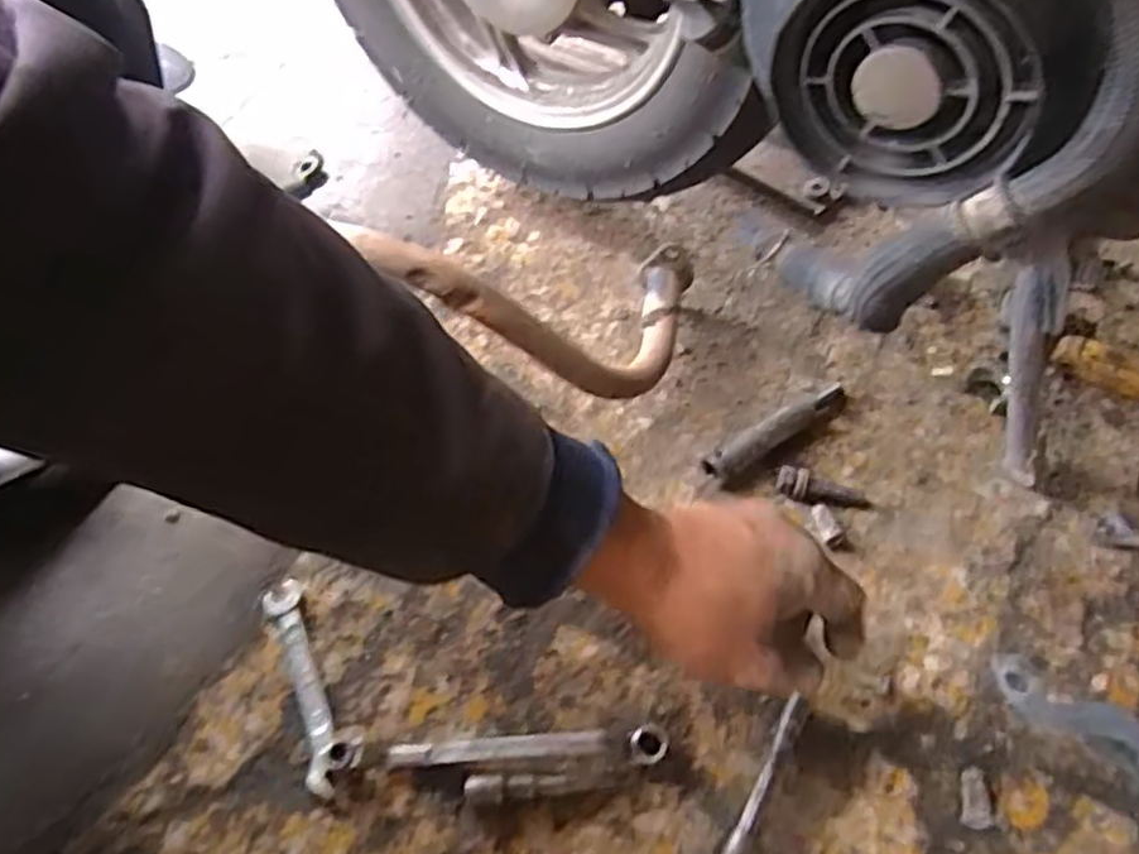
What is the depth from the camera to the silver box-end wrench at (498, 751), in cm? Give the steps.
Edge pixels: (328, 751), (668, 745)
Actual size across the view ≈ 17.0 cm
Size in the image = √((668 − 328)² + (751 − 745)²) = 340 px
Focal length ≈ 840 px
Depth = focal length × actual size ÷ size in the image = 840 × 17.0 ÷ 340 = 42.0 cm
